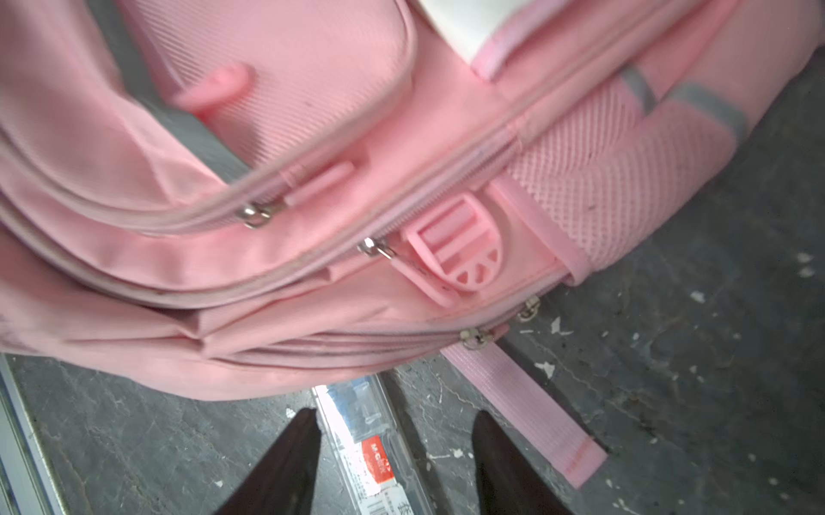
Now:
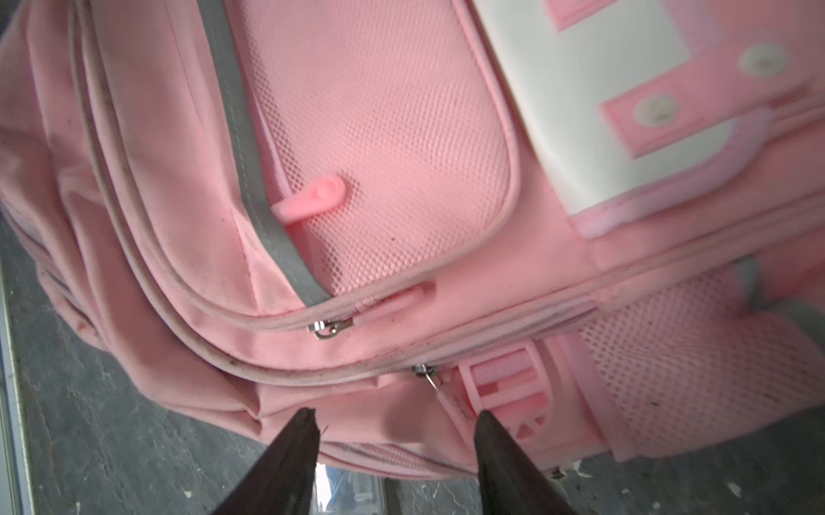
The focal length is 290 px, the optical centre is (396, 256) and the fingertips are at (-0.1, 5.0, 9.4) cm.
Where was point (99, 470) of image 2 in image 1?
[133, 492]
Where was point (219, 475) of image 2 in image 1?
[243, 455]
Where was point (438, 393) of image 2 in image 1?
[392, 260]
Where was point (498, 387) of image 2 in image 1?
[448, 241]
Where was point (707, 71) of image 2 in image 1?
out of view
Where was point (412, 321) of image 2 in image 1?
[349, 198]
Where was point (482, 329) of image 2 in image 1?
[418, 185]
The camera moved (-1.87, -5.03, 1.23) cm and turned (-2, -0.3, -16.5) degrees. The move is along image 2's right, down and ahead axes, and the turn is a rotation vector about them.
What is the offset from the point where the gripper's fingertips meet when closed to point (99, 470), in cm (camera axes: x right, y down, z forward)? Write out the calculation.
Same point in image 1: (133, 492)
Lens distortion: small
Corrected for the turn = (133, 492) rotated by (2, 0.3, 16.5) degrees = (88, 394)
Parallax in y = 394 − 470 = -76 px
Pixels from centre = 394 − 256 = 138 px
Depth = (focal length × move down − pixels from centre × move ahead) ÷ parallax = (290 × (-5.03) − 138 × 1.23) ÷ (-76) = (-1458.7 − 169.74) ÷ (-76) = -1628.44 ÷ (-76) = 21.4 cm
Right of the camera ≈ -21.9 cm
Down from the camera ≈ 14.9 cm
From the fingertips = (right, down, depth) − fingertips = (-21.9, 14.9, 21.4) − (-0.1, 5.0, 9.4) = (-21.8, 9.9, 12.0) cm
Between the fingers? no
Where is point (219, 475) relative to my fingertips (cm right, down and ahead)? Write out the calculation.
Same point in image 1: (243, 455)
Lens distortion: small
Corrected for the turn = (243, 455) rotated by (2, 0.3, 16.5) degrees = (200, 390)
Parallax in y = 390 − 475 = -85 px
Pixels from centre = 390 − 256 = 134 px
Depth = (focal length × move down − pixels from centre × move ahead) ÷ parallax = (290 × (-5.03) − 134 × 1.23) ÷ (-85) = (-1458.7 − 164.82) ÷ (-85) = -1623.52 ÷ (-85) = 19.1 cm
Right of the camera ≈ -11.6 cm
Down from the camera ≈ 13.6 cm
From the fingertips = (right, down, depth) − fingertips = (-11.6, 13.6, 19.1) − (-0.1, 5.0, 9.4) = (-11.5, 8.6, 9.7) cm
Between the fingers? no
